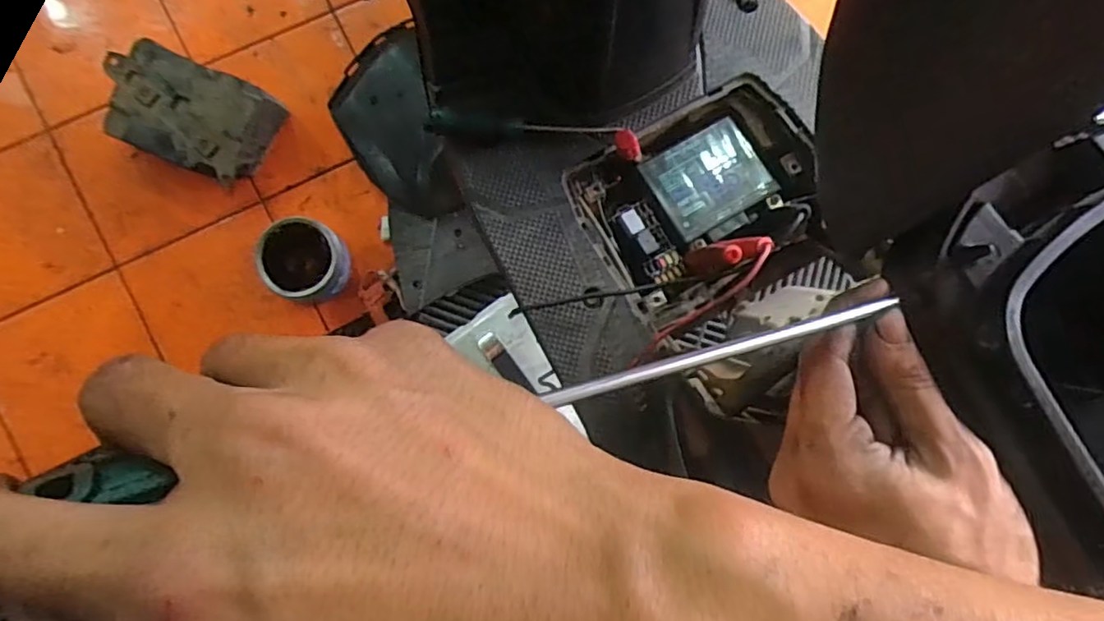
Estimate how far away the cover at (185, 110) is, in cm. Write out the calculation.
Endpoints: (102, 64), (274, 138)
Physical size ≈ 24.7 cm
Apparent size = √((274 − 102)² + (138 − 64)²) = 187 px
Focal length ≈ 630 px
Distance from the camera = focal length × physical size / apparent size = 630 × 24.7 / 187 = 83.2 cm
